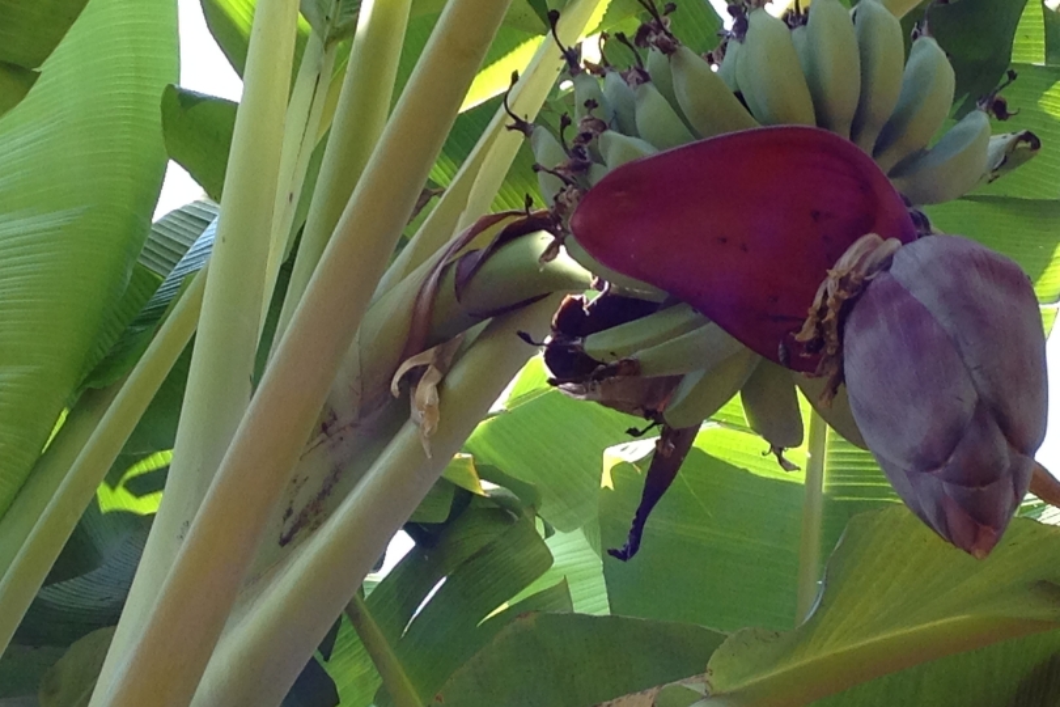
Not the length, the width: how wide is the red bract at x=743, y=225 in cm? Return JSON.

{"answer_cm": 13.2}

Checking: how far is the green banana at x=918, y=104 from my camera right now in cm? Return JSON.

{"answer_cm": 100.8}

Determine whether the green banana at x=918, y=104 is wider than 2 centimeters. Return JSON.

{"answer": true}

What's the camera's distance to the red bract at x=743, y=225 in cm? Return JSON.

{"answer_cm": 90.3}

